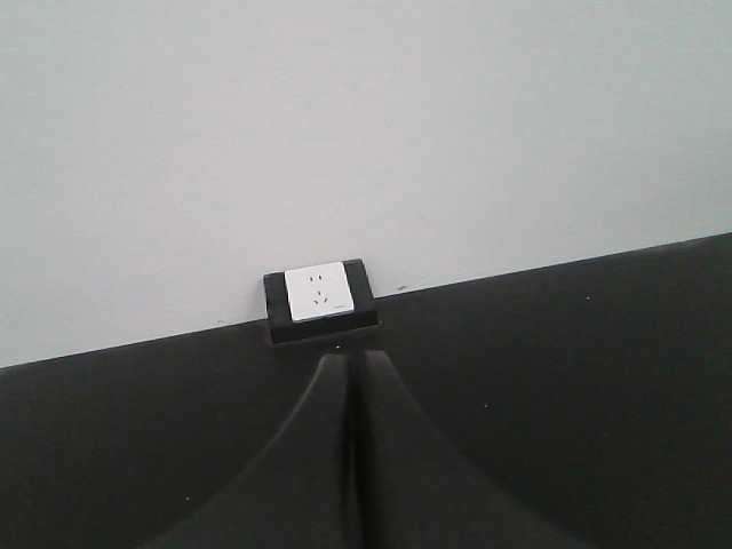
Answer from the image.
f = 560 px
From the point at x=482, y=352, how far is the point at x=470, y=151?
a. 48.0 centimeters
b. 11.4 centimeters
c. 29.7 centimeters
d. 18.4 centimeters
c
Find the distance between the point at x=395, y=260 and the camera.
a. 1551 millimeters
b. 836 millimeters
b
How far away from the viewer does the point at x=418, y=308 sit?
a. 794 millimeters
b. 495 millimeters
a
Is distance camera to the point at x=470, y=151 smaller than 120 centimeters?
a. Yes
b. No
a
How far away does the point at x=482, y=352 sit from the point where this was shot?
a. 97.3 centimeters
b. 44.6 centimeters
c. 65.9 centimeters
c
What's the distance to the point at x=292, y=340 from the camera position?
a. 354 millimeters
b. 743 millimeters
b
